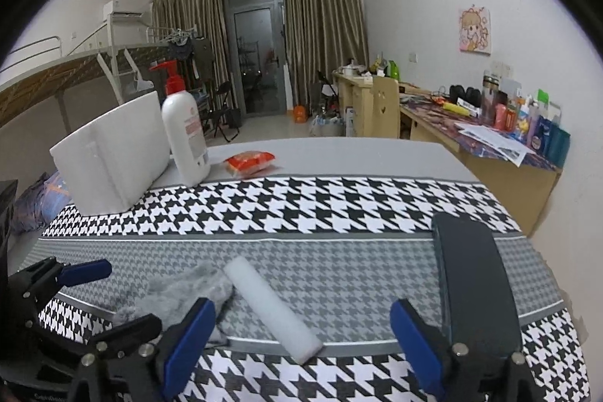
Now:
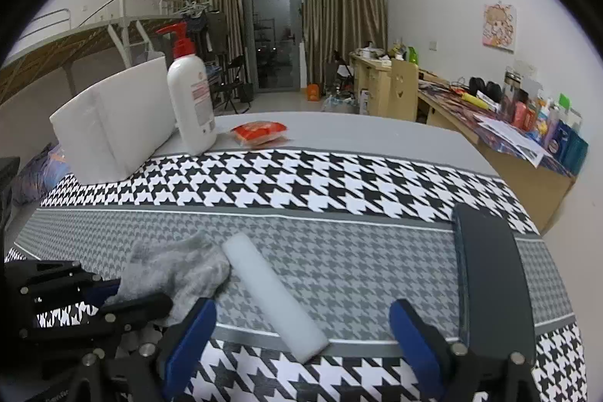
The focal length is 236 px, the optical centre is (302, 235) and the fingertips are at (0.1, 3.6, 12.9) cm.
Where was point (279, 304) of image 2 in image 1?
[277, 315]
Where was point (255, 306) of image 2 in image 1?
[256, 319]
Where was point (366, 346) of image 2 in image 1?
[357, 346]
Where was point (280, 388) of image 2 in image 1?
[282, 387]
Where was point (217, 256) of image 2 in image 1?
[220, 279]
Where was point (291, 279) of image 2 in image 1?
[287, 294]
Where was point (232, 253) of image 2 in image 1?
[233, 274]
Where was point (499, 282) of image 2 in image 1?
[479, 280]
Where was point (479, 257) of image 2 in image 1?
[457, 260]
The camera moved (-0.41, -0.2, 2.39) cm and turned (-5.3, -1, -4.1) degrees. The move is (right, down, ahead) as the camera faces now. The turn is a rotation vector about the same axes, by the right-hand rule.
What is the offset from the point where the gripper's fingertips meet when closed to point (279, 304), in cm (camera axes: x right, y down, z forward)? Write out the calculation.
Match in image 1: (277, 315)
Lens distortion: too large to triangulate
Depth ≈ 13.9 cm
Right of the camera = (x − centre x) × depth / focal length = (279 − 302) × 13.9 / 236 = -1.4 cm
Down from the camera = (y − centre y) × depth / focal length = (304 − 235) × 13.9 / 236 = 4.1 cm
Offset = (right, down, depth) − fingertips = (-1.4, 4.1, 13.9) − (0.1, 3.6, 12.9) = (-1.5, 0.5, 1.0) cm
Would the fingertips close on that exact spot? maybe
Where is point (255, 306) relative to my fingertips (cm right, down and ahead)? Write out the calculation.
Match in image 1: (256, 319)
Lens distortion: too large to triangulate
Depth ≈ 14.9 cm
Right of the camera ≈ -3.1 cm
Down from the camera ≈ 4.6 cm
Offset = (right, down, depth) − fingertips = (-3.1, 4.6, 14.9) − (0.1, 3.6, 12.9) = (-3.2, 1.0, 2.0) cm
Would the fingertips close on that exact spot? no
